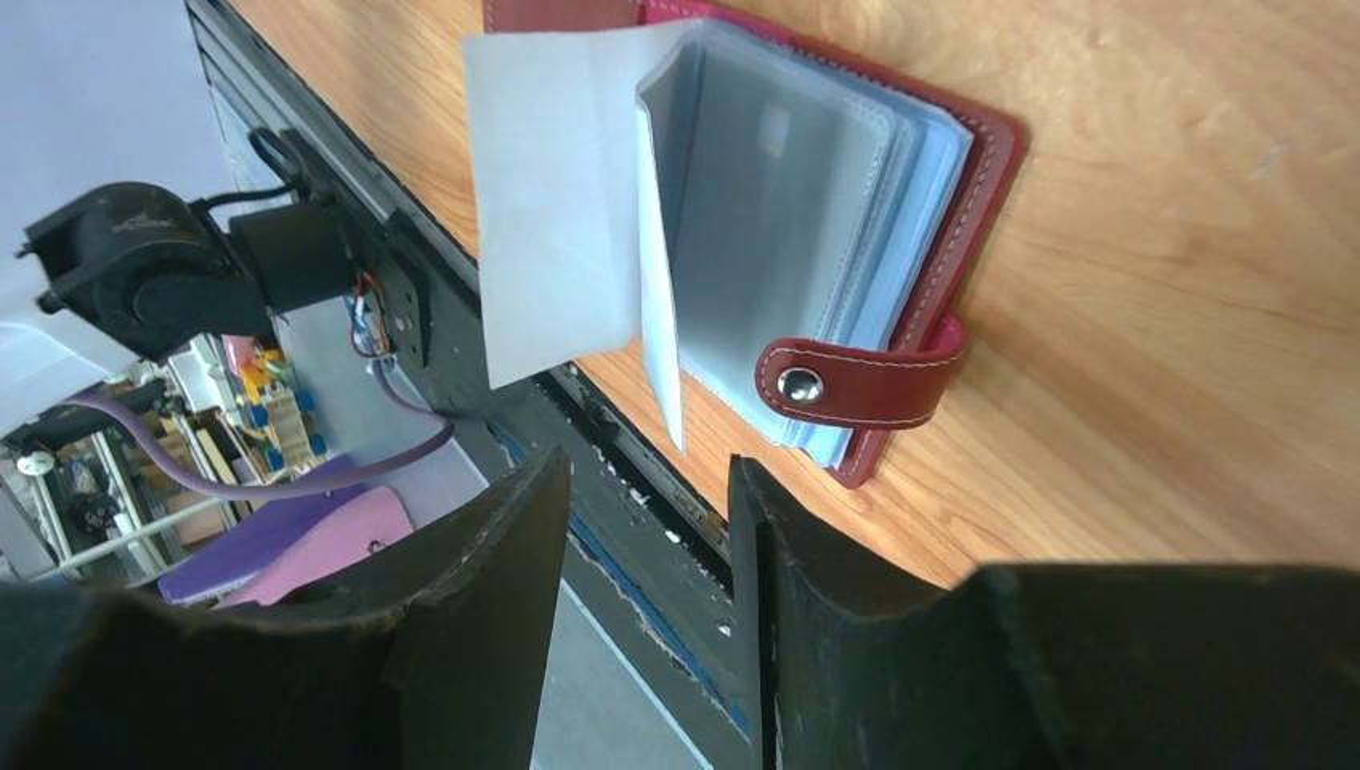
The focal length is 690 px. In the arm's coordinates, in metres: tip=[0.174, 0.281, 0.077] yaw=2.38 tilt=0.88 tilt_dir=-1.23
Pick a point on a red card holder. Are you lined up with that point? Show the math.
Red card holder: pixel (876, 392)
Going straight down, the gripper lands at: (828, 366)
Offset right in the image ≈ 0.029 m
Offset up in the image ≈ 0.016 m (measured in the arm's xy plane; from this camera angle, the point appears below the landing spot)
Image right, in the arm's axes = (cos(yaw), sin(yaw)) = (cos(2.38), sin(2.38)) = (-0.724, 0.690)
Image up, in the arm's axes = (-sin(yaw), cos(yaw)) = (-0.690, -0.724)
Move = offset right · image right + offset up · image up = 0.029 · (-0.724, 0.690) + 0.016 · (-0.690, -0.724) = (-0.032, 0.008) m
Target = tip + move = (0.174, 0.281) + (-0.032, 0.008) = (0.142, 0.289) m
Distance to move = √((-0.032)² + 0.008²) = 0.033 m
Lined up (within 0.02 m)? 0.033 ≥ 0.02, so no
